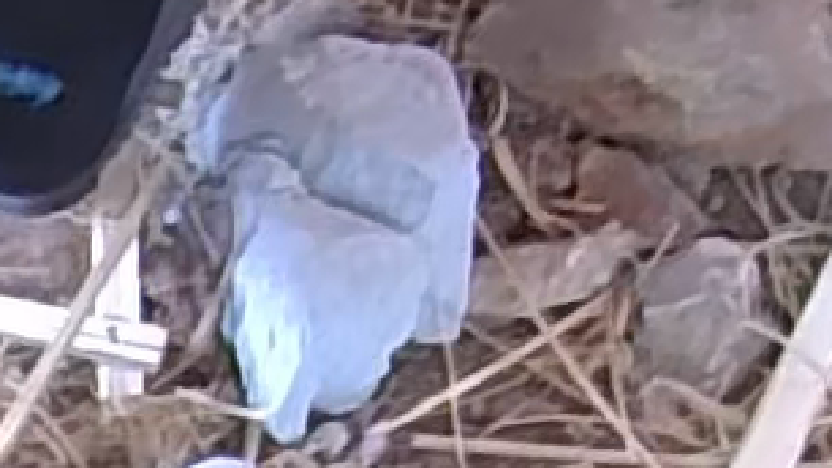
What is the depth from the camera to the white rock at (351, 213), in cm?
76.6
